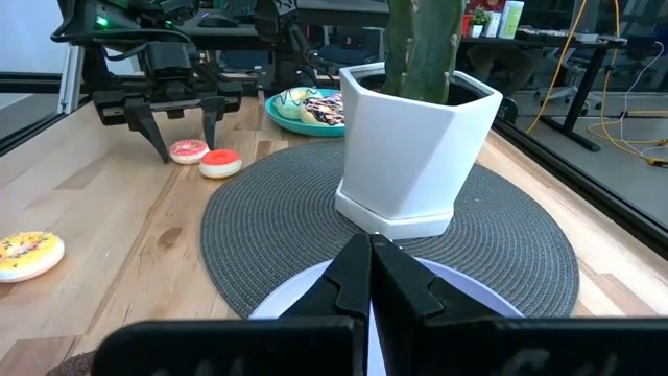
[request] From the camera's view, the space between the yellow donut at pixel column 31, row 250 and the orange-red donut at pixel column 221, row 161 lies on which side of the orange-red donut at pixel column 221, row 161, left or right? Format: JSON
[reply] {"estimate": "left"}
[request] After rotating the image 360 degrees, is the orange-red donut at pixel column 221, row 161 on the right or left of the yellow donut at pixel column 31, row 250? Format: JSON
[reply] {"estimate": "right"}
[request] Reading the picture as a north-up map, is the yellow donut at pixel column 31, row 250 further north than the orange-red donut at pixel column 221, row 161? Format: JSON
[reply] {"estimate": "no"}
